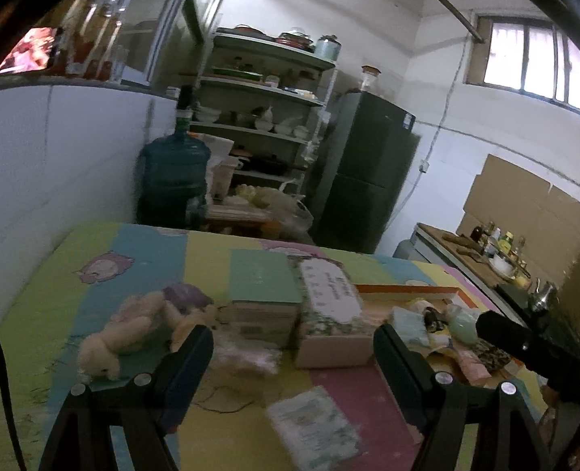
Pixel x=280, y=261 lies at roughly 27.0 centimetres from the camera.
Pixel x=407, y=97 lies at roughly 204.3 centimetres from the camera.
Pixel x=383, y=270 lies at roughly 47.0 centimetres from the camera.
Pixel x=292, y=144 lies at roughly 201.3 centimetres from the camera.
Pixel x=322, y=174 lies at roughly 205.8 centimetres from the camera.
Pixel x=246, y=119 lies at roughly 176.6 centimetres from the camera.
